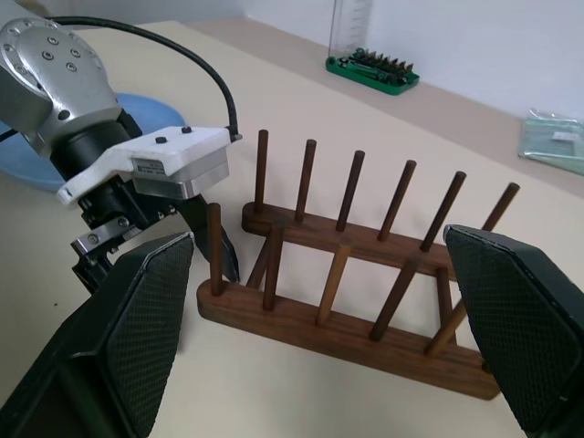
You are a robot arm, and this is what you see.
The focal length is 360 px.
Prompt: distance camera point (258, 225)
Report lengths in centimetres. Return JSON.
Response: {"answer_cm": 31.3}

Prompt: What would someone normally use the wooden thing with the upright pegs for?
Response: It is normally used to hold dishes such as plates upright, often while they dry.

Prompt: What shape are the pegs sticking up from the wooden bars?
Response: They are thin, straight cylinders.

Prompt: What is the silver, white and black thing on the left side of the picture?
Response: Part of a robot arm

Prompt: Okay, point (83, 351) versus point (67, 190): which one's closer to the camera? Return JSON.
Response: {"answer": "point (83, 351)"}

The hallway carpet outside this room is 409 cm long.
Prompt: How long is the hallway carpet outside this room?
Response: The hallway carpet is 409 cm long.

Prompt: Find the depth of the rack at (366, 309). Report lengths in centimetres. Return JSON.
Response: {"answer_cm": 26.8}

